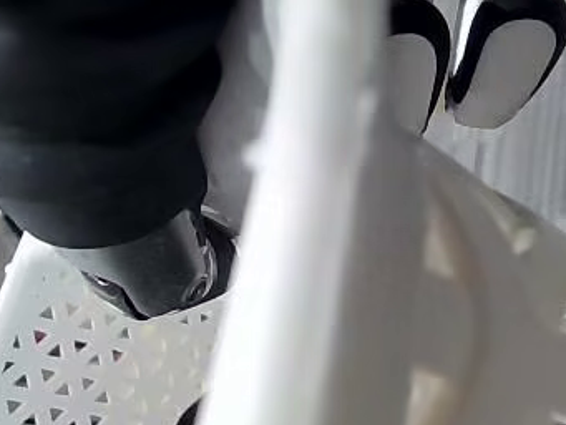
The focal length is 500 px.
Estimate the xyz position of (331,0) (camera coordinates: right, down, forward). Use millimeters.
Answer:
(6, -26, 62)

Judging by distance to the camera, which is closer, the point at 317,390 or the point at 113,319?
the point at 317,390

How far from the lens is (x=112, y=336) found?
0.198 metres

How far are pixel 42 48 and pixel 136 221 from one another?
2.7 centimetres

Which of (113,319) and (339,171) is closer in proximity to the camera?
(339,171)

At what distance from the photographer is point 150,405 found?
20.8 centimetres

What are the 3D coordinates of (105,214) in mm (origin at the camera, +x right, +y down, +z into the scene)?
(-22, 0, 65)

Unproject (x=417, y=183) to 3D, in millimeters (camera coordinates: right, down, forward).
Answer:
(16, -4, 60)

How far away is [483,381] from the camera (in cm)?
5.6

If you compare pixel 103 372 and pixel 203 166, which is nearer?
pixel 203 166

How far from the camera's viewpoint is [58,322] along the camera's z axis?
0.187 meters

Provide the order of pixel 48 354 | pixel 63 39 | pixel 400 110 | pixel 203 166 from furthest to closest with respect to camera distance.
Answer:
pixel 48 354
pixel 400 110
pixel 203 166
pixel 63 39

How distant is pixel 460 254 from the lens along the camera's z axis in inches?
2.33

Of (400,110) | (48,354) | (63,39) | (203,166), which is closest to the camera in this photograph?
(63,39)

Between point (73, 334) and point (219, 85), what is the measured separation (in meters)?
0.157

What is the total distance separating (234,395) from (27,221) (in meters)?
0.033

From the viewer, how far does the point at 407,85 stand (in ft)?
0.396

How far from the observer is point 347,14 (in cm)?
6.2

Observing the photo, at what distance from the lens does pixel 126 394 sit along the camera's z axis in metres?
0.203

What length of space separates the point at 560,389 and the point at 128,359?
6.80 inches

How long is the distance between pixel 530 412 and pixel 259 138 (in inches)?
1.92

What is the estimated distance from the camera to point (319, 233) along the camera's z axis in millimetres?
54
